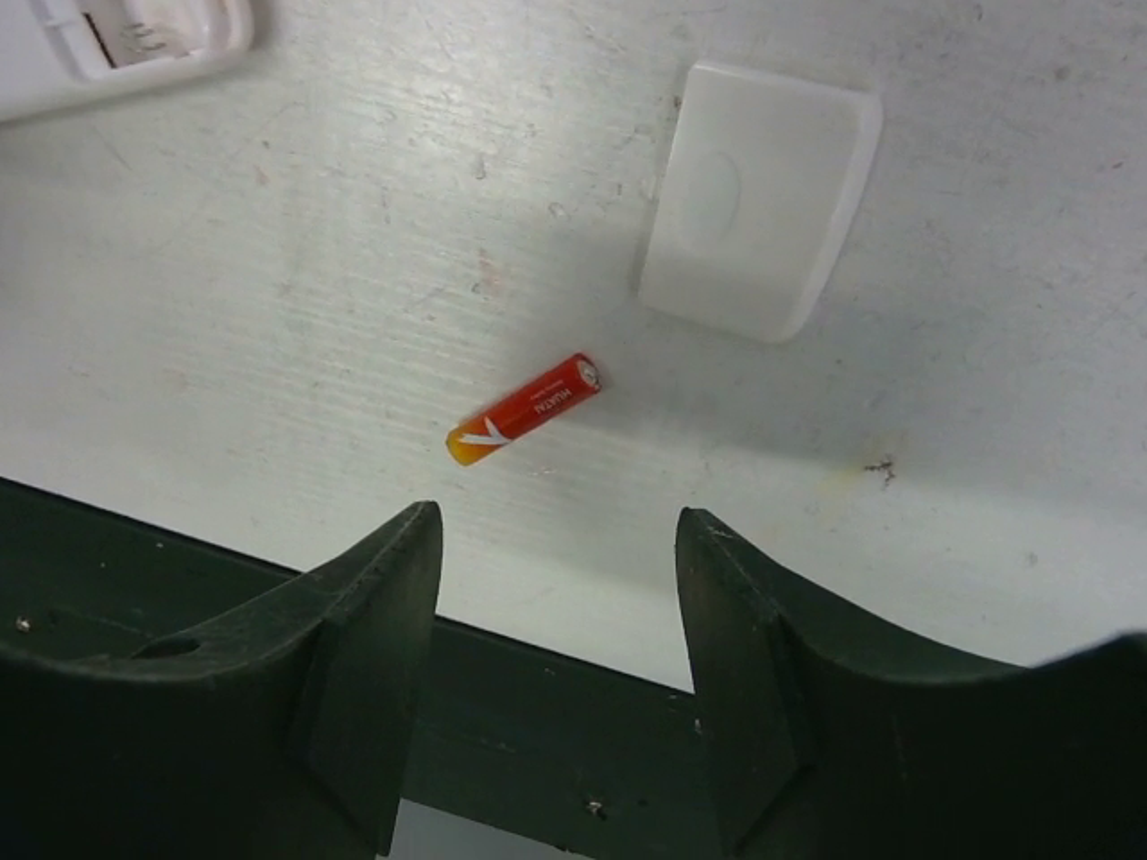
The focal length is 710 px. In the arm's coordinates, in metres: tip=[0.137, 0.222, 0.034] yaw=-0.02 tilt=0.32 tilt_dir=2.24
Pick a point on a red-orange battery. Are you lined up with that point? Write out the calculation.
Red-orange battery: at (570, 384)
Going straight down, the gripper lands at: (585, 426)
Offset right in the picture: about -0.002 m
Offset up in the picture: about 0.015 m
Picture right, in the arm's axes = (cos(yaw), sin(yaw)) = (cos(-0.02), sin(-0.02)) = (1.000, -0.020)
Picture up, in the arm's axes = (-sin(yaw), cos(yaw)) = (0.020, 1.000)
Move = offset right * picture right + offset up * picture up = -0.002 * (1.000, -0.020) + 0.015 * (0.020, 1.000) = (-0.002, 0.015) m
Target = tip + move = (0.137, 0.222) + (-0.002, 0.015) = (0.135, 0.237) m
Distance to move = sqrt((-0.002)^2 + 0.015^2) = 0.015 m
Lined up (within 0.02 m)? 0.015 < 0.02, so yes
